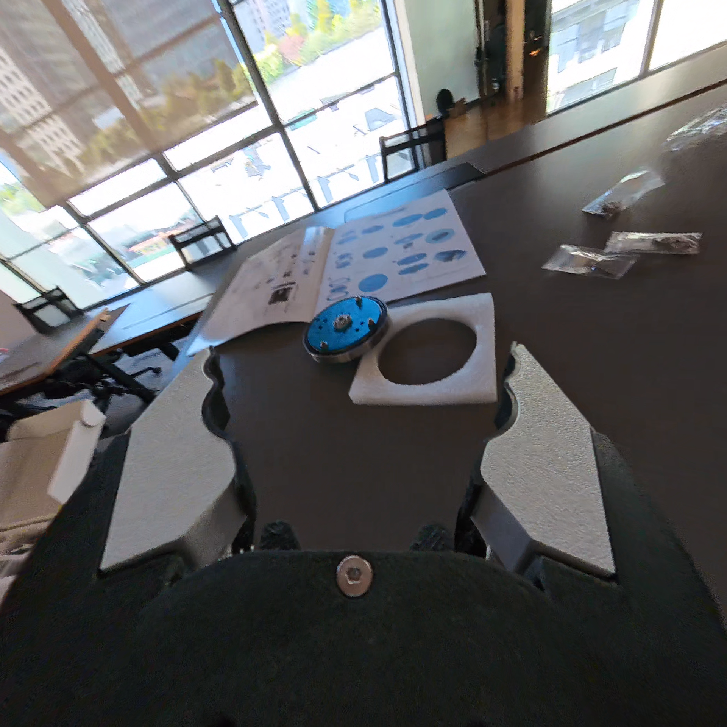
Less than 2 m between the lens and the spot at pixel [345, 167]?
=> No
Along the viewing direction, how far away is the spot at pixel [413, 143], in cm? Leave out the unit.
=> 194.9
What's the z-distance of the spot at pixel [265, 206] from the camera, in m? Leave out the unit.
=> 3.418
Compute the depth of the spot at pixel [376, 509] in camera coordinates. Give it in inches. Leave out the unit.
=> 7.9
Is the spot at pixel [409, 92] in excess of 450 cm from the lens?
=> No
